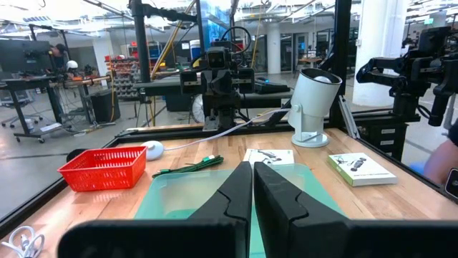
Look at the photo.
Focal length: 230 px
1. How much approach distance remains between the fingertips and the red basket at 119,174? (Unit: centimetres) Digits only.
25.3
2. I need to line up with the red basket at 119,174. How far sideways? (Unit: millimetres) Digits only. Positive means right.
-204
